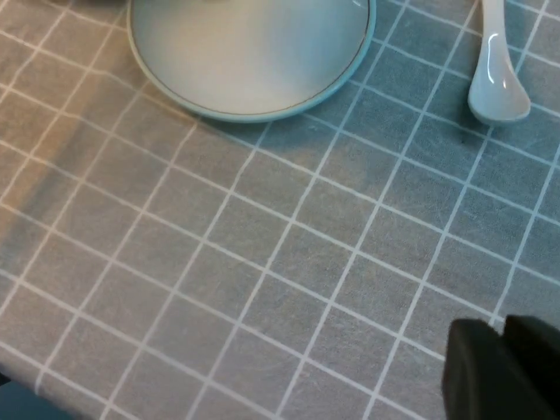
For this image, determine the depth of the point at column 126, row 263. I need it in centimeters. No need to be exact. 36
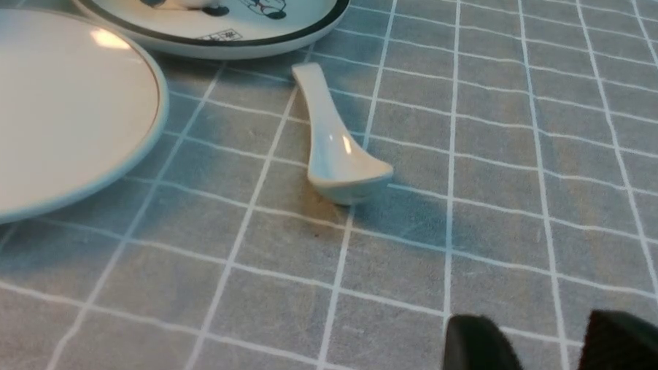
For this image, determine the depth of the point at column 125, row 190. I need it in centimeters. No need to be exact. 31
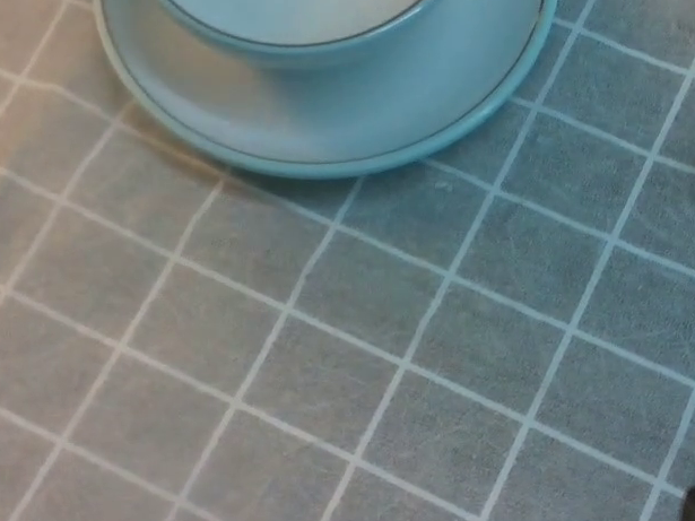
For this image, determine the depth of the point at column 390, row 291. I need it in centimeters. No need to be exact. 38
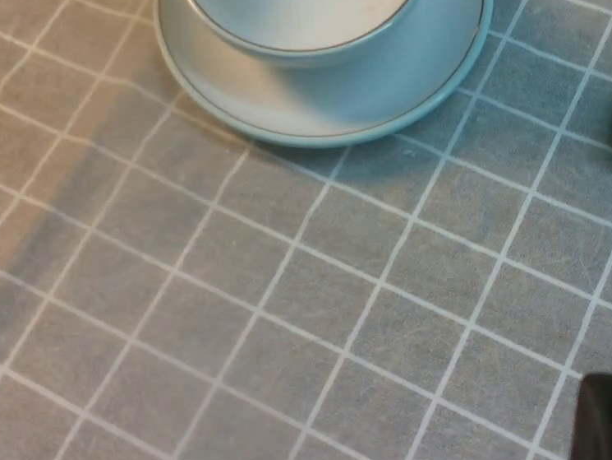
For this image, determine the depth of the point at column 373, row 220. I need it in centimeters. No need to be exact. 38
